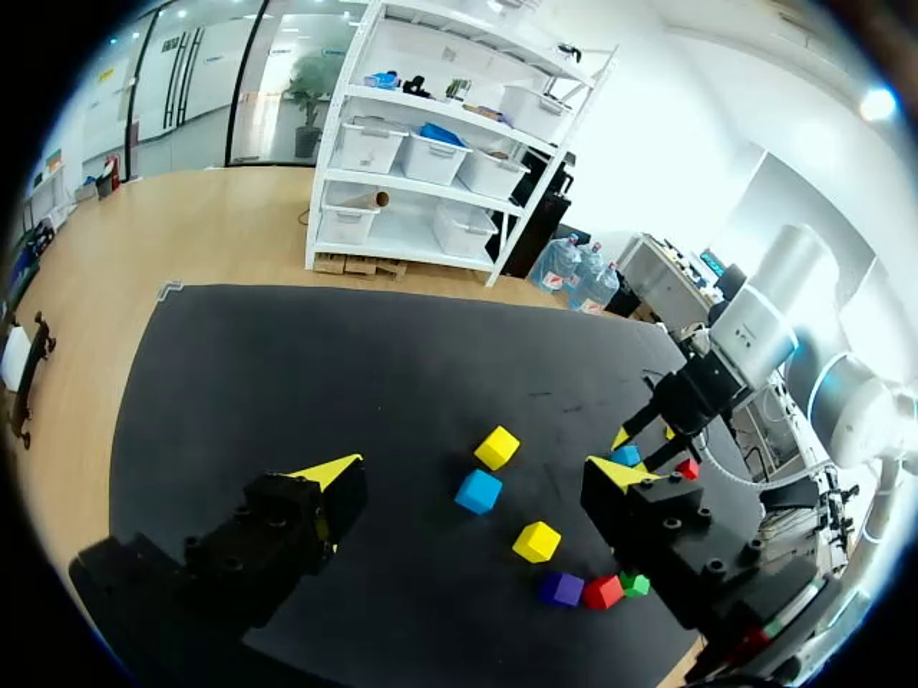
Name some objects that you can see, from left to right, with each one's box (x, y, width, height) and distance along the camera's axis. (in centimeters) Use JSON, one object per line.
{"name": "white metal shelf", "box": [316, 208, 179, 64], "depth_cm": 161.9}
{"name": "white plastic bin", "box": [318, 204, 62, 41], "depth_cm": 131.9}
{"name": "white metal shelf", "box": [326, 161, 198, 55], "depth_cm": 121.0}
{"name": "white plastic bin", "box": [340, 118, 69, 55], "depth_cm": 103.8}
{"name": "white metal shelf", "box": [346, 85, 209, 70], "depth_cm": 101.9}
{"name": "white plastic bin", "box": [403, 130, 67, 55], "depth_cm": 119.4}
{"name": "white plastic bin", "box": [433, 202, 65, 56], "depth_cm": 158.6}
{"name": "blue cube", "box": [455, 469, 47, 46], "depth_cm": 25.4}
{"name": "white plastic bin", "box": [459, 149, 70, 50], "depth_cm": 134.6}
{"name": "yellow cube", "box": [475, 426, 46, 44], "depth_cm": 29.5}
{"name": "white plastic bin", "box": [501, 85, 71, 57], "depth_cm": 109.7}
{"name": "yellow cube", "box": [512, 522, 49, 41], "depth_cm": 23.6}
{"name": "large water bottle", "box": [529, 234, 52, 58], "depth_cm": 204.7}
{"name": "purple cube", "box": [539, 572, 45, 36], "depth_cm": 20.7}
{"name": "large water bottle", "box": [564, 242, 41, 50], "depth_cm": 205.5}
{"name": "large water bottle", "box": [568, 262, 52, 52], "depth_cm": 207.7}
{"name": "blue cube", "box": [610, 444, 31, 23], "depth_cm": 35.3}
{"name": "red cube", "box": [676, 457, 24, 23], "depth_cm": 38.6}

